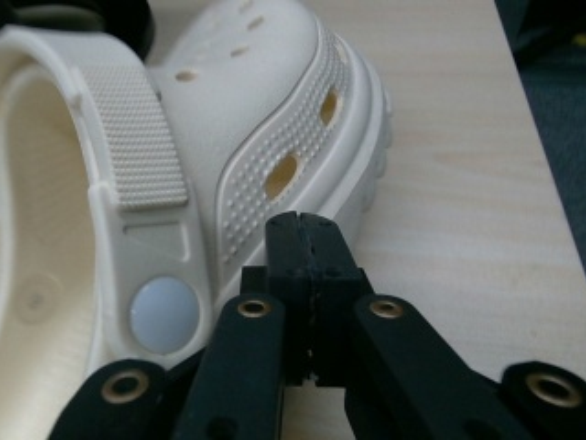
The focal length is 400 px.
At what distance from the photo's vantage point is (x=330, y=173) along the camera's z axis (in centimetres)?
14.5

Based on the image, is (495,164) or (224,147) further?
(495,164)

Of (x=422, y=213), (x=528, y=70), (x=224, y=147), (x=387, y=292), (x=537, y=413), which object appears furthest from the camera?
(x=528, y=70)

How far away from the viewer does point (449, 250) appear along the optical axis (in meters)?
0.20

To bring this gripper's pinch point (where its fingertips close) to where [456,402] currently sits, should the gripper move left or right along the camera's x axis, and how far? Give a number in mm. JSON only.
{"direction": "right", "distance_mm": 21}

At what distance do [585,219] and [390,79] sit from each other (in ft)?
2.86

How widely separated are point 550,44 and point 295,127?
1320 millimetres

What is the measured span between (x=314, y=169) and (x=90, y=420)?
0.11m

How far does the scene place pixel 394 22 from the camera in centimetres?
31.1

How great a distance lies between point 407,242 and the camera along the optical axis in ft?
0.65

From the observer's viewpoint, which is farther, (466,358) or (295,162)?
(466,358)

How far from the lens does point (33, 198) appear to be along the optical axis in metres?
0.16

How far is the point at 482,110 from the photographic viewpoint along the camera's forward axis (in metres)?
0.25

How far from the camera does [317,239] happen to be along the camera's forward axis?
0.312 feet

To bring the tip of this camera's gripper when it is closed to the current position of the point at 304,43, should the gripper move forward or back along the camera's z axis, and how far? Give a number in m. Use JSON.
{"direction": "forward", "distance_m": 0.044}

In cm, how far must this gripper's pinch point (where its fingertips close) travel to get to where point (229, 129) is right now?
4.7

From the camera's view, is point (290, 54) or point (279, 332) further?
point (290, 54)

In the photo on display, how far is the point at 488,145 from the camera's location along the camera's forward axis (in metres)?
0.23

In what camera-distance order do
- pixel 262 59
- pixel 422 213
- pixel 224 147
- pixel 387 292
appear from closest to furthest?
1. pixel 224 147
2. pixel 262 59
3. pixel 387 292
4. pixel 422 213

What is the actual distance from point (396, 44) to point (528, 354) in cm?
22.2

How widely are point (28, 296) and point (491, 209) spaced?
0.22m

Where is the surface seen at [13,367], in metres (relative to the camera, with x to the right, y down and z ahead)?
(-0.119, 0.063, 0.160)

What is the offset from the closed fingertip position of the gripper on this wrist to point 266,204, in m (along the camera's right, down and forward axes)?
(-0.009, -0.011, 0.010)

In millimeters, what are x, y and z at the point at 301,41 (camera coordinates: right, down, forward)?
(3, -71, 157)

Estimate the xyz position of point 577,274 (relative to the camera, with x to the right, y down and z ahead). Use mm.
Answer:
(126, 24, 185)

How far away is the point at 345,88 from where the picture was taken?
165mm

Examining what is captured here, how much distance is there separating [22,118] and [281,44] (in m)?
0.10
